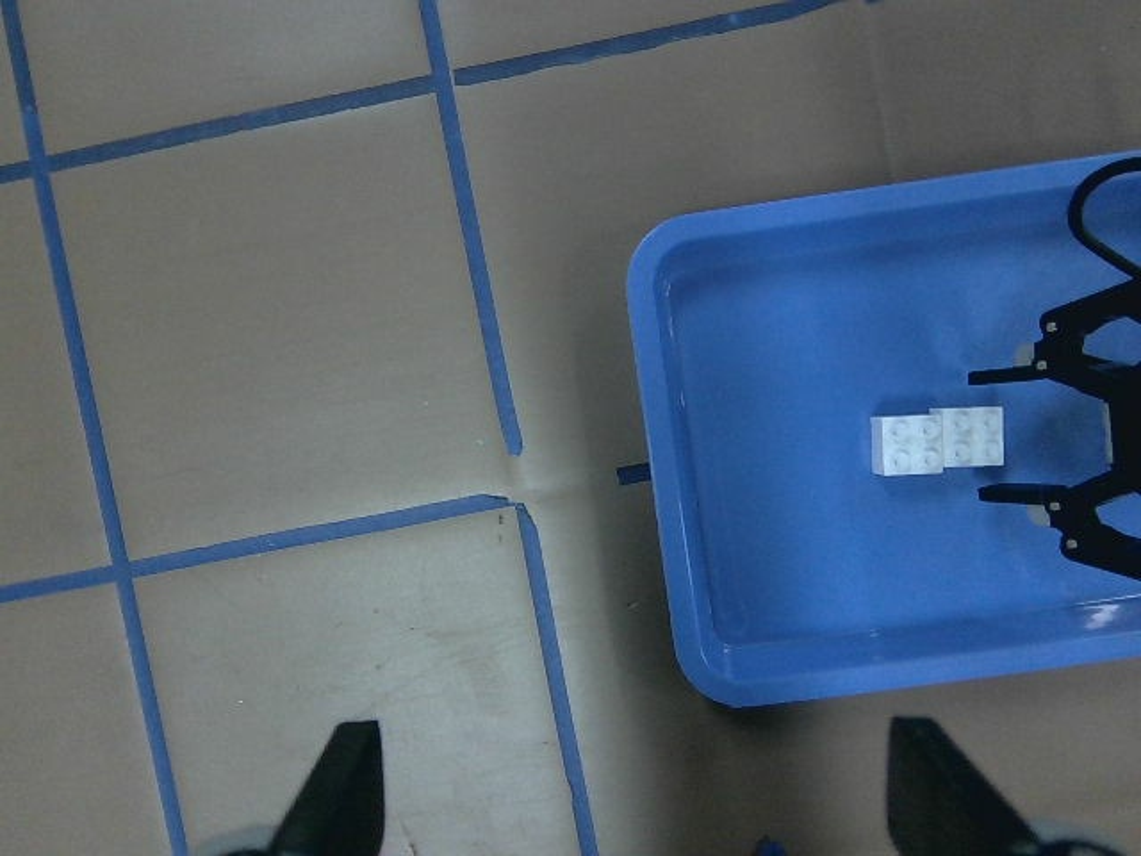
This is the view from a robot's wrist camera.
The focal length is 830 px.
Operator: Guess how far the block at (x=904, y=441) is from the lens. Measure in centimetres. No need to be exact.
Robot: Depth: 45 centimetres.
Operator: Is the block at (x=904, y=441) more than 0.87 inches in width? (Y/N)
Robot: Y
